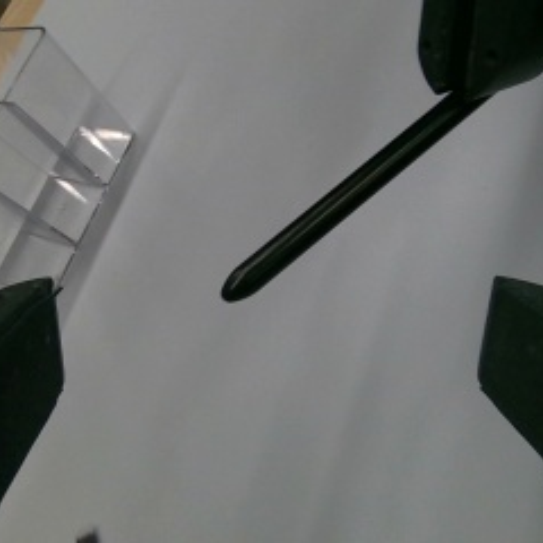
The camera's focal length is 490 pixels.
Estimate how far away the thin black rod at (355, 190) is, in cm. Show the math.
Real size ≈ 7.5 cm
Edges: (225, 297), (463, 102)
Size in pixels = sqrt((463 - 225)^2 + (297 - 102)^2) = 308 px
Depth = focal length * real size / size in pixels = 490 * 7.5 / 308 = 11.9 cm
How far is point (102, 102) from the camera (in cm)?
28.7
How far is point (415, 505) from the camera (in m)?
0.17
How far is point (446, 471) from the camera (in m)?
0.17
